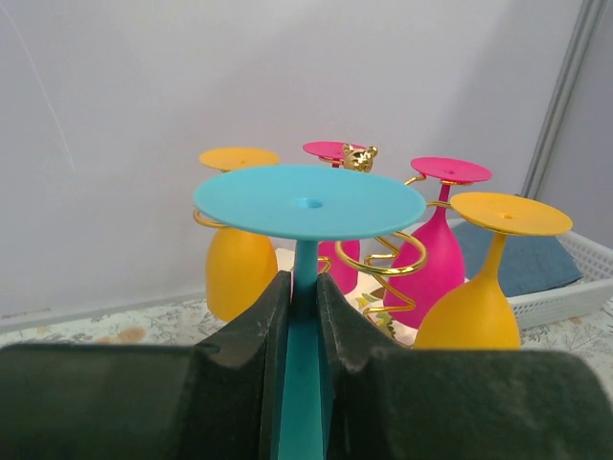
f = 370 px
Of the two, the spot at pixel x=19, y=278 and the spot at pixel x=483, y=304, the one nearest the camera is the spot at pixel x=483, y=304.
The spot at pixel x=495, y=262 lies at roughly 25.9 centimeters from the camera.
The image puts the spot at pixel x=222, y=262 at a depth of 36.4 centimeters.
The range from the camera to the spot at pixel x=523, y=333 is 61.0 centimeters.
